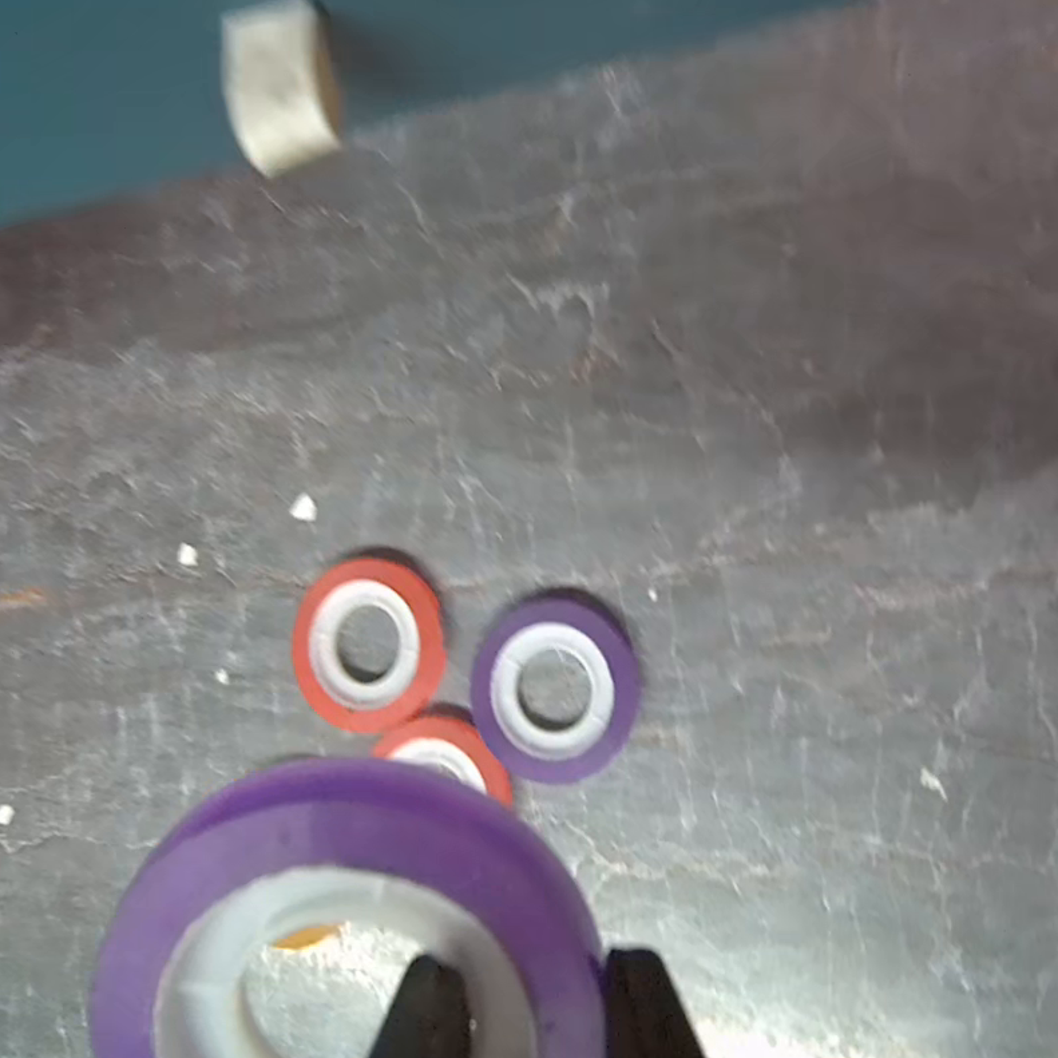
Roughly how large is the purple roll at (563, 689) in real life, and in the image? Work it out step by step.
Physical span ≈ 5.5 cm
Endpoints: (471, 689), (640, 689)
Span in pixels = 640 - 471 = 169 px
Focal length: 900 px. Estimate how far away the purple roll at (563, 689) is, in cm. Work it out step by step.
Distance = focal length * physical span / span in pixels = 900 * 5.5 / 169 = 29.3 cm
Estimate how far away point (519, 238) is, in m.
0.314
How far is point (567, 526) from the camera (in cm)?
30.1
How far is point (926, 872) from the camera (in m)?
0.266
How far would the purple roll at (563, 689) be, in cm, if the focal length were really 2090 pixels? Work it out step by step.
Distance = focal length * physical span / span in pixels = 2090 * 5.5 / 169 = 68.0 cm
